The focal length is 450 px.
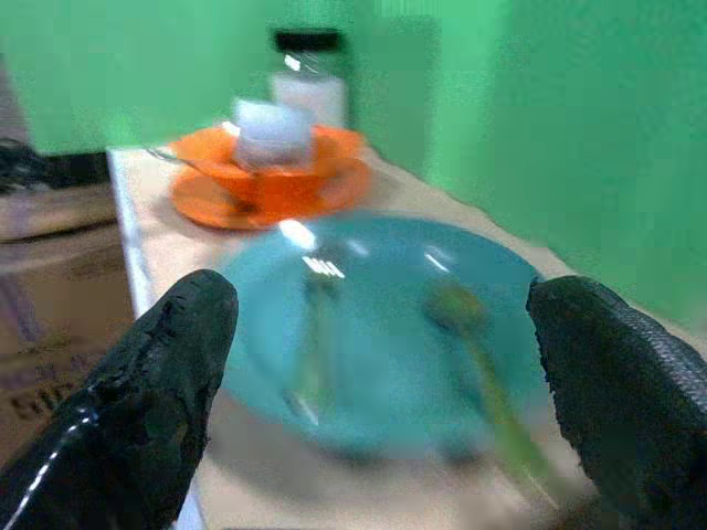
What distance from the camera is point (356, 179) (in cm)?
47.4

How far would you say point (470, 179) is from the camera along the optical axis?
0.44 metres

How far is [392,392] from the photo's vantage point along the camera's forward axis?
227mm

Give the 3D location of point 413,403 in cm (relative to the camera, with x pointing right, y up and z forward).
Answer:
(3.0, -7.1, 22.0)

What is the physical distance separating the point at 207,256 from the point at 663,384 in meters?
0.33

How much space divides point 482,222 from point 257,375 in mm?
263

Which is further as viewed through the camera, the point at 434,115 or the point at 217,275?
the point at 434,115

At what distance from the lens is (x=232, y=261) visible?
0.30 meters

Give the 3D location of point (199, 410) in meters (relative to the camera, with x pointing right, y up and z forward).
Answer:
(-0.027, -0.026, 0.077)

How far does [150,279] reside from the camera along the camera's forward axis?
1.077ft

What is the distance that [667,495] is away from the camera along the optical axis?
0.06 meters

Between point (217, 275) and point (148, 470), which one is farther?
point (217, 275)

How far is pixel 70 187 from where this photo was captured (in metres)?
0.86

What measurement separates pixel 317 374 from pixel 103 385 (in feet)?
0.60

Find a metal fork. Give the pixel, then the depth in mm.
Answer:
(315, 332), 265 mm

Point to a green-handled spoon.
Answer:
(475,352)

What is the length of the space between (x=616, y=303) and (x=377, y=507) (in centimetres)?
14.4

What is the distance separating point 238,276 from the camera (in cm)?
29.4

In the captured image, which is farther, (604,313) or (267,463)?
(267,463)
